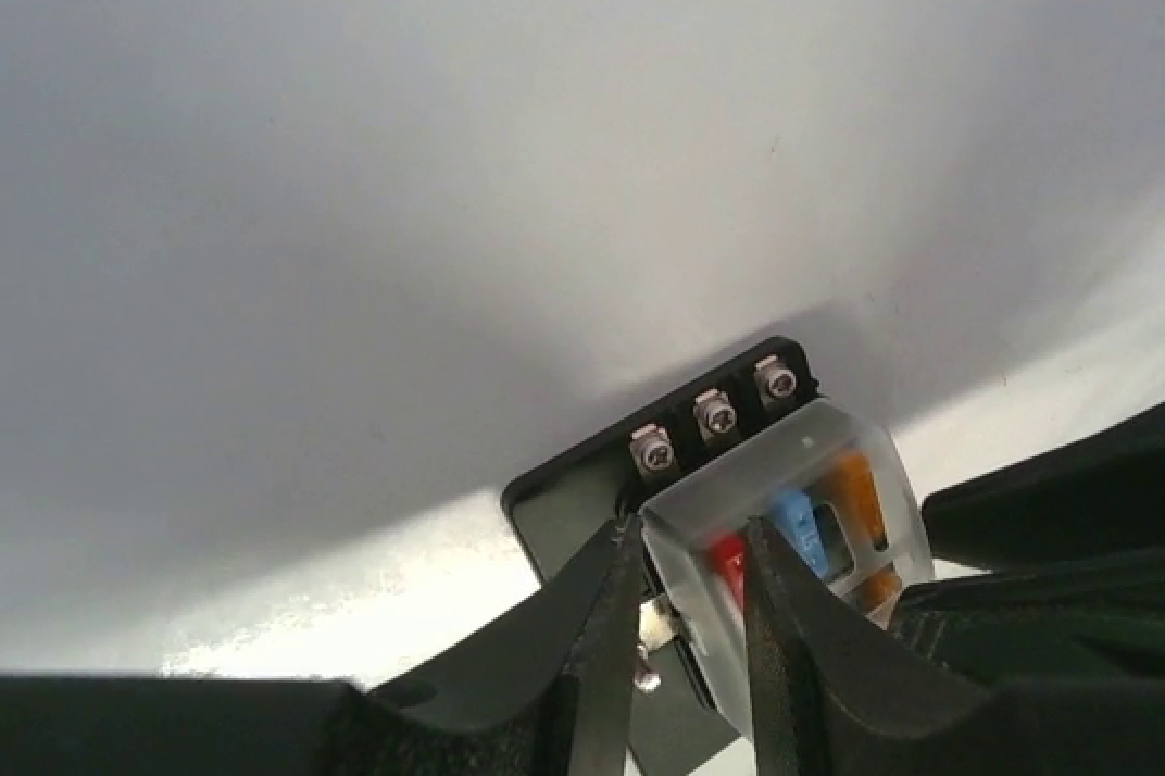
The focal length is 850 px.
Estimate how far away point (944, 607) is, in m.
0.15
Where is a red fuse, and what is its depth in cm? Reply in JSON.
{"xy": [727, 553], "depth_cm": 15.4}
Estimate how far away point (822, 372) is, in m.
0.19
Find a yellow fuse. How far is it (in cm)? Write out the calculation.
Pixel: (853, 477)
Edge pixels: (845, 452), (865, 533)
Apparent size = sqrt((865 - 845)^2 + (533 - 452)^2) = 83 px
Actual size ≈ 1.7 cm
Depth = focal length * actual size / apparent size = 850 * 1.7 / 83 = 17.4 cm
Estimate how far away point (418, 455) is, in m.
0.15
